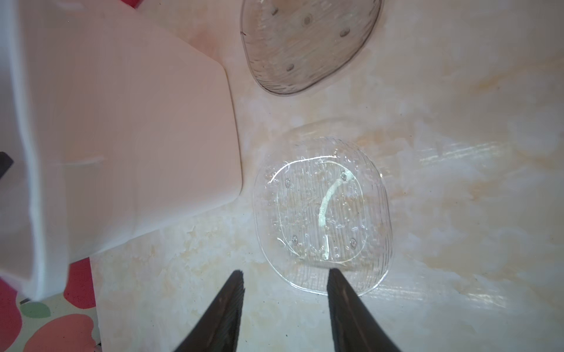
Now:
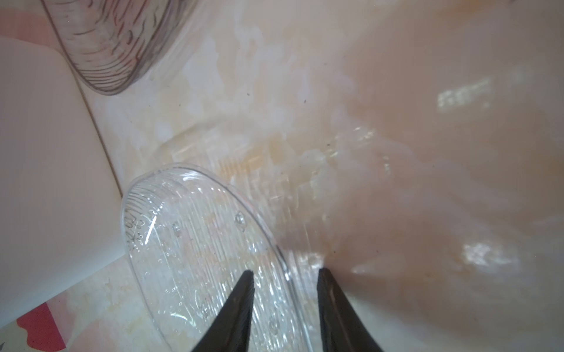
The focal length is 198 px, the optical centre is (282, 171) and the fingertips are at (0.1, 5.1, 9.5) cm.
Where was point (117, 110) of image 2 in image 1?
[260, 105]
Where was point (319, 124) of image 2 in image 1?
[407, 126]
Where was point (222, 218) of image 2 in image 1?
[330, 174]
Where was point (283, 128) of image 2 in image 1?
[385, 125]
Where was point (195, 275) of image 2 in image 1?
[295, 215]
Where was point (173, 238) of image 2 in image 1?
[281, 190]
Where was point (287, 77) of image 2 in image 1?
[392, 102]
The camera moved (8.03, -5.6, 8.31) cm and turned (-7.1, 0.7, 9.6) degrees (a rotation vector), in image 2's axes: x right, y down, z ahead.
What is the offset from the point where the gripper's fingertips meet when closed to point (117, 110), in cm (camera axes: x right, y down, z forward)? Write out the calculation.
Same point in image 1: (260, 105)
Lens distortion: small
With the camera's turn undone = (260, 105) rotated by (7.1, -0.7, -9.6) degrees = (243, 82)
Parallax in x = 243 - 117 = 126 px
Pixels from centre = 243 - 282 = -39 px
Depth = (focal length * move right - pixels from centre * move ahead) / parallax = (198 * 8.03 - (-39) * 8.31) / 126 = (1589.94 - (-324.09)) / 126 = 1914.03 / 126 = 15.2 cm
Right of the camera ~ -12.8 cm
Down from the camera ~ -4.4 cm
Offset = (right, down, depth) - fingertips = (-12.8, -4.4, 15.2) - (0.1, 5.1, 9.5) = (-12.9, -9.5, 5.7) cm
Between the fingers? no
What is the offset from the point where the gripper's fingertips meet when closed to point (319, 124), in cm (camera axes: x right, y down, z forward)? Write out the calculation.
Same point in image 1: (407, 126)
Lens distortion: small
With the camera's turn undone = (407, 126) rotated by (7.1, -0.7, -9.6) degrees = (397, 79)
Parallax in x = 397 - 319 = 78 px
Pixels from centre = 397 - 282 = 115 px
Depth = (focal length * move right - pixels from centre * move ahead) / parallax = (198 * 8.03 - 115 * 8.31) / 78 = (1589.94 - 955.65) / 78 = 634.29 / 78 = 8.1 cm
Right of the camera = (x - centre x) * depth / focal length = (319 - 282) * 8.1 / 198 = 1.5 cm
Down from the camera = (y - centre y) * depth / focal length = (124 - 171) * 8.1 / 198 = -1.9 cm
Offset = (right, down, depth) - fingertips = (1.5, -1.9, 8.1) - (0.1, 5.1, 9.5) = (1.4, -7.0, -1.4) cm
Between the fingers? no
